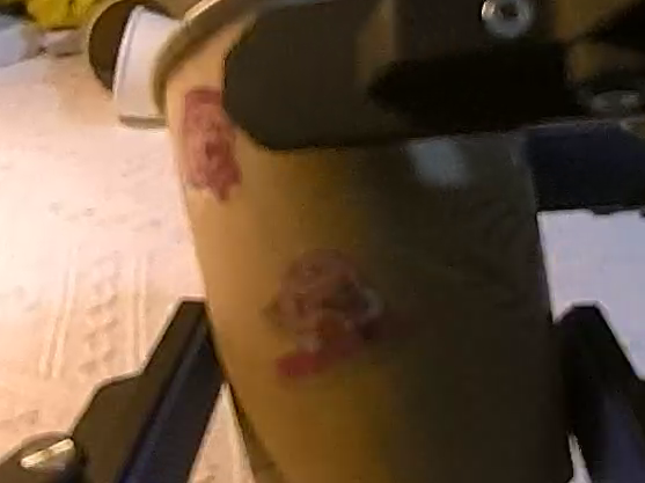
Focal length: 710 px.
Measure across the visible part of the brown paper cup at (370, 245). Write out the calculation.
Real size ≈ 5.3 cm
Edge pixels: (204, 284), (536, 207)
Apparent size = √((536 - 204)² + (284 - 207)²) = 341 px
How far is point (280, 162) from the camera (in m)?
0.100
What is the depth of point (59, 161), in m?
0.364
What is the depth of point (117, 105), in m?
0.417
